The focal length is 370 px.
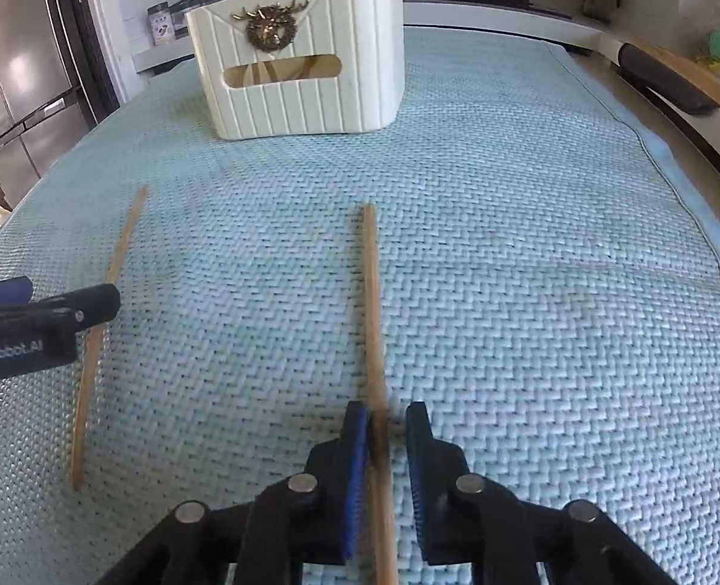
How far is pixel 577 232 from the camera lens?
178 mm

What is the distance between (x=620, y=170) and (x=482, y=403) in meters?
0.229

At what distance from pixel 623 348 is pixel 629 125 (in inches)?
11.51

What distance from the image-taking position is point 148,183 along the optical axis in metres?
0.262

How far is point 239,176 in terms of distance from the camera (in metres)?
0.234

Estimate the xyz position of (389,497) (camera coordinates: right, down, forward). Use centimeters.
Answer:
(0.9, 6.6, 10.5)

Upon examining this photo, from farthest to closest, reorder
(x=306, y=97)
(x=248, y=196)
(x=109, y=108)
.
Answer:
(x=109, y=108), (x=306, y=97), (x=248, y=196)

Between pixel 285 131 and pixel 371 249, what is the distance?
0.156m

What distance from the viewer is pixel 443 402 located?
127 mm

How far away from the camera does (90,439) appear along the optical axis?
12.3 centimetres

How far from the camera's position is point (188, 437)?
0.125 metres

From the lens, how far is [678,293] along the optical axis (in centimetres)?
14.4

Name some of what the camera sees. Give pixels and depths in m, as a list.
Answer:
- holder (302, 75): 0.231 m

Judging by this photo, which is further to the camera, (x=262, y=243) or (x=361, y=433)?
(x=262, y=243)

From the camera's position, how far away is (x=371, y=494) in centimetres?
10.6

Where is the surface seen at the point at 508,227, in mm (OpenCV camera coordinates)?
(79, -36, 184)

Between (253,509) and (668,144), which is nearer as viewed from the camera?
(253,509)

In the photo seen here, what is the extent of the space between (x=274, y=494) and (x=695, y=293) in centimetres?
22.3
